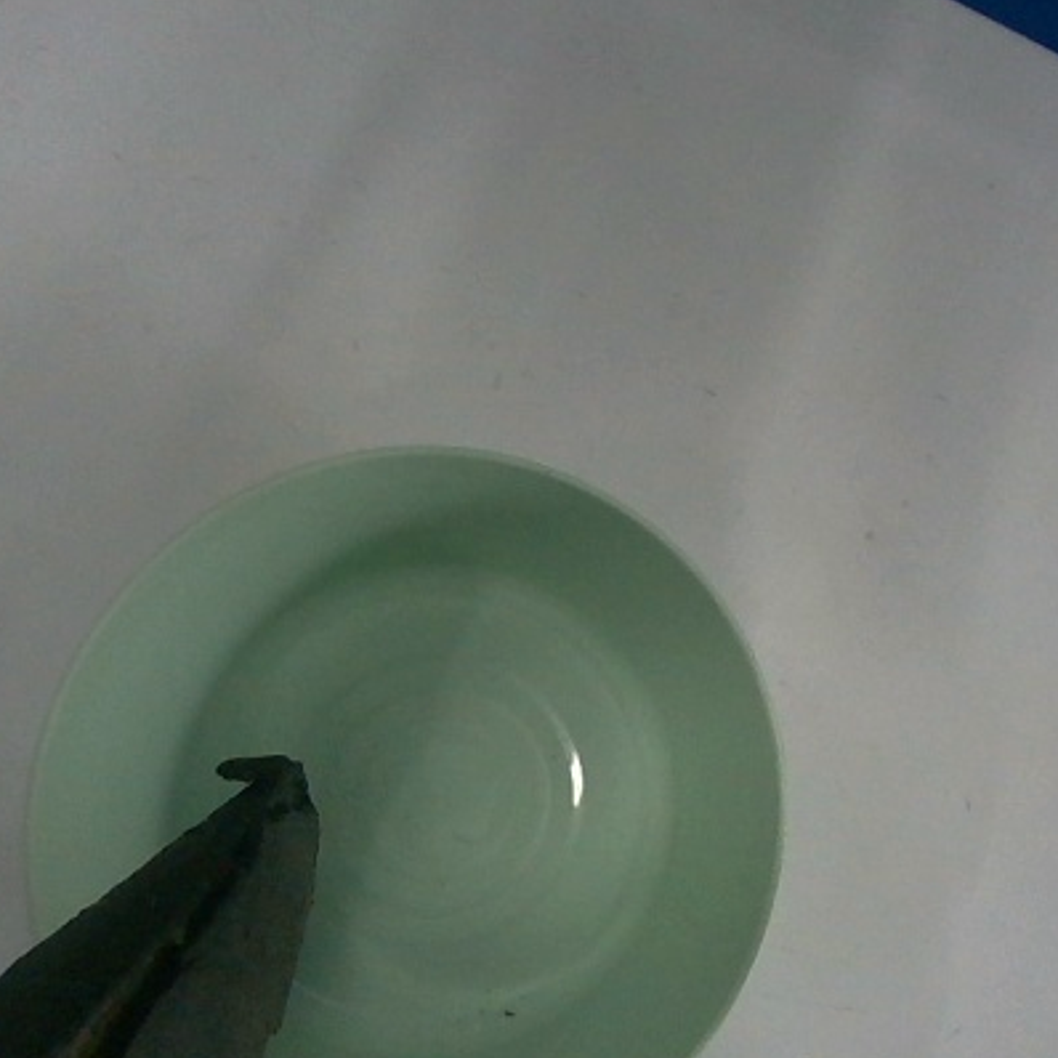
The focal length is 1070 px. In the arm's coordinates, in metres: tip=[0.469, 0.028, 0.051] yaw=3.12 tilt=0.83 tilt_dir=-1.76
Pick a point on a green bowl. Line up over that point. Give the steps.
Green bowl: pixel (458, 785)
Where the gripper would land: (606, 841)
Offset right in the picture ≈ -0.028 m
Offset up in the picture ≈ 0.010 m
Picture right, in the arm's axes = (cos(yaw), sin(yaw)) = (cos(3.12), sin(3.12)) = (-1.000, 0.022)
Picture up, in the arm's axes = (-sin(yaw), cos(yaw)) = (-0.022, -1.000)
Move = offset right * picture right + offset up * picture up = -0.028 * (-1.000, 0.022) + 0.010 * (-0.022, -1.000) = (0.028, -0.011) m
Goal = tip + move = (0.469, 0.028) + (0.028, -0.011) = (0.497, 0.017) m
Length of the move = sqrt(0.028^2 + (-0.011)^2) = 0.030 m
Lined up already (within 0.02 m)? 0.030 >= 0.02, so no
